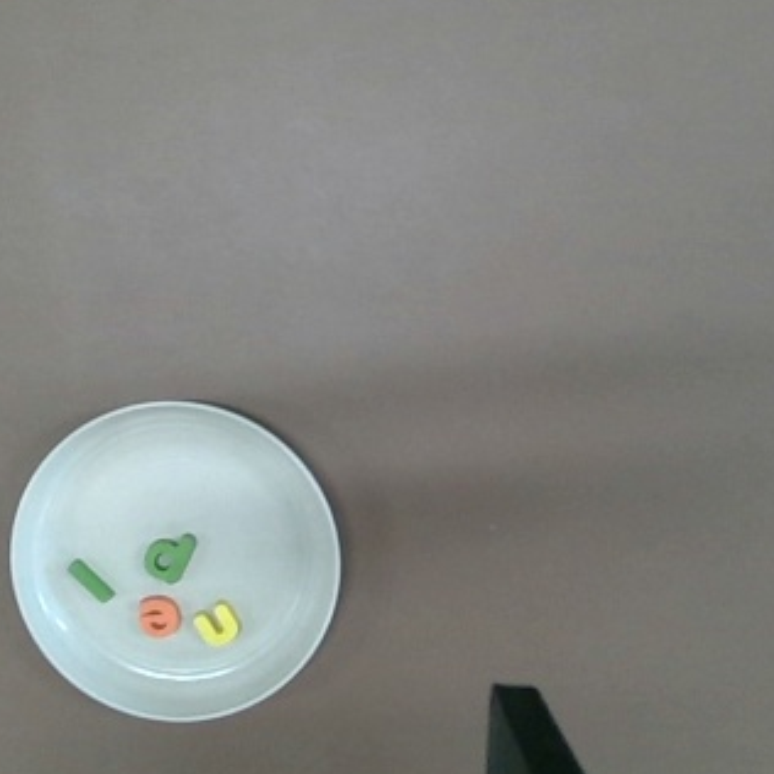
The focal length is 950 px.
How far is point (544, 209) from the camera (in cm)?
55.6
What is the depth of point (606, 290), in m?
0.558
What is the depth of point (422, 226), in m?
0.562
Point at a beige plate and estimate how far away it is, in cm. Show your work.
Pixel: (226, 478)
Opposite edges: (11, 562), (341, 562)
Size in the image = 341 - 11 = 330 px
Real size ~ 20.1 cm
Depth = focal length * real size / size in the image = 950 * 20.1 / 330 = 57.9 cm
